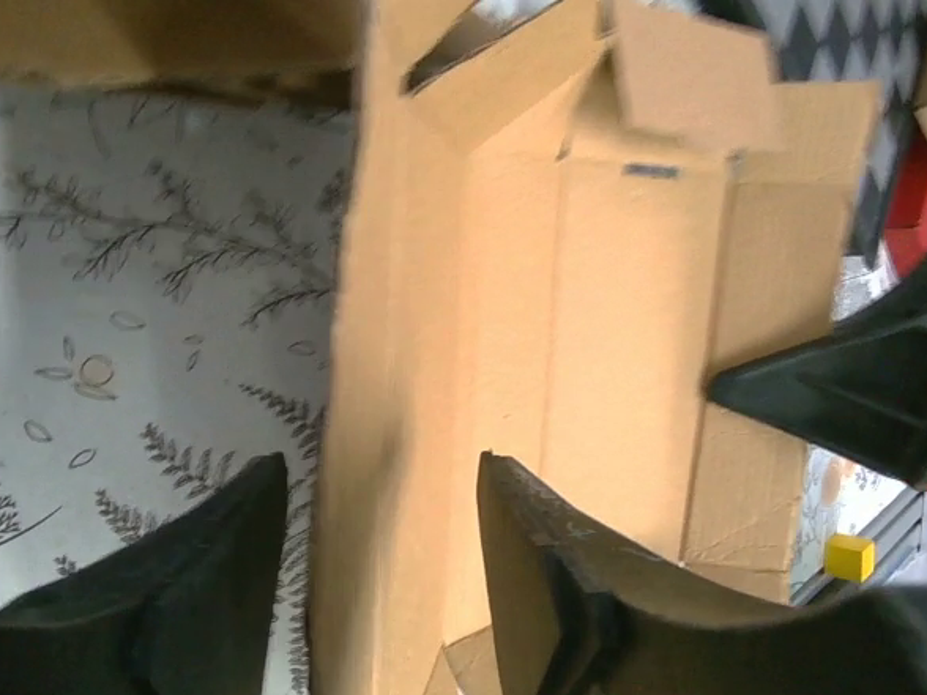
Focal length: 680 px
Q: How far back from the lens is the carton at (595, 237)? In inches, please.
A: 9.4 inches
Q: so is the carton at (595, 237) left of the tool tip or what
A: no
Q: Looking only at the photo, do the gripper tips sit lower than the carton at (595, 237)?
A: yes
